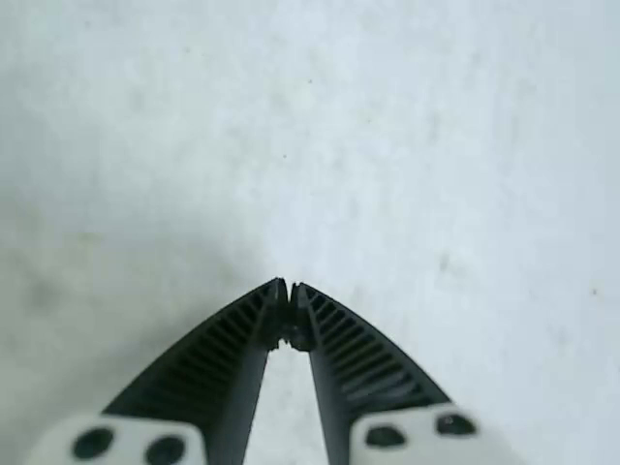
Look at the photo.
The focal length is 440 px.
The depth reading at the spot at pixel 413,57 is 173 millimeters.
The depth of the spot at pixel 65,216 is 127 millimeters.
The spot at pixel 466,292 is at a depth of 177 millimeters.
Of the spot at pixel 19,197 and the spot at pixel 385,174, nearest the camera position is the spot at pixel 19,197.
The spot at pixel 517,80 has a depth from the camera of 194 millimeters.
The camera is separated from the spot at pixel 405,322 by 166 millimeters.
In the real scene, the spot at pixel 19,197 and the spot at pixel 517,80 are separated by 195 millimeters, point to point.
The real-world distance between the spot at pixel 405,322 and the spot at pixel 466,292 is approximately 31 millimeters.
